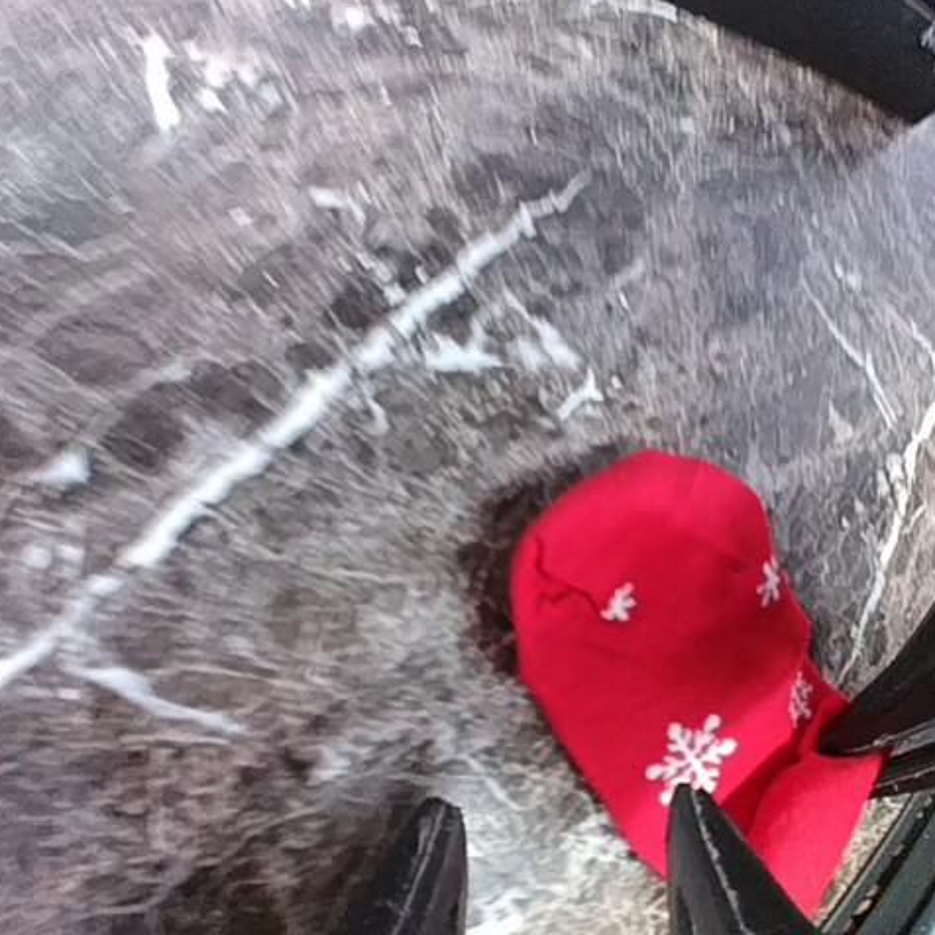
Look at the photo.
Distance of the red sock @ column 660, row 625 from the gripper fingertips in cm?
The distance from the fingertips to the red sock is 7 cm.
